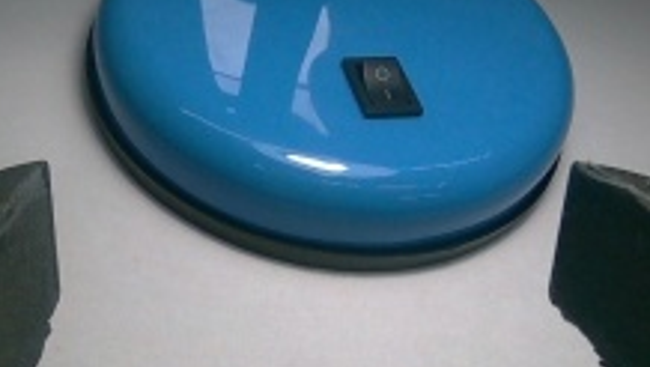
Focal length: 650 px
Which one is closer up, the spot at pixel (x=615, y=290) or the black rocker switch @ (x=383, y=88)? The spot at pixel (x=615, y=290) is closer to the camera.
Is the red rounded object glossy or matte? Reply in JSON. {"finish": "glossy", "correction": "the rounded object is blue, not red"}
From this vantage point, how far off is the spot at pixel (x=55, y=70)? I'd say 18.3 cm.
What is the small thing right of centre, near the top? A black rocker switch
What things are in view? A glossy blue rounded base with a black rocker switch, a pale surface, and two dark gripper fingers.
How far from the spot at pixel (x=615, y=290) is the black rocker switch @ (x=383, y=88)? Around 8.7 cm, point to point.
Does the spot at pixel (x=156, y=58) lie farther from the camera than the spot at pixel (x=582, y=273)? yes
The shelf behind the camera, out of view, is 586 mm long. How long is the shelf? 586 mm
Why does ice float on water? Ice floats because it is less dense than liquid water.
